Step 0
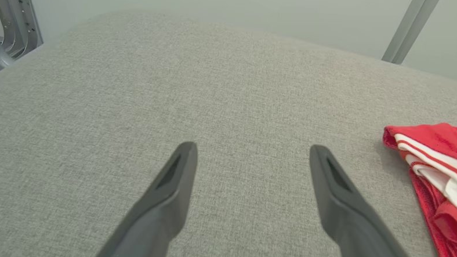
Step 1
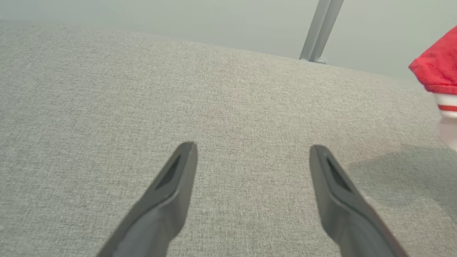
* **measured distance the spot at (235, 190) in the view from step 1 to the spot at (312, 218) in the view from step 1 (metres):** 0.059
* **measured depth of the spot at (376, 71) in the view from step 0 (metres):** 0.377
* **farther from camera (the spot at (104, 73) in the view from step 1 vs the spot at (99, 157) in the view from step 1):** spot at (104, 73) in the view from step 1
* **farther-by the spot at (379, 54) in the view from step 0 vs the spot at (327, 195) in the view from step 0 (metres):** 0.616
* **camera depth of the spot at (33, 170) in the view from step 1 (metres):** 0.190
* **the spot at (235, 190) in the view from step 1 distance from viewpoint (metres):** 0.202
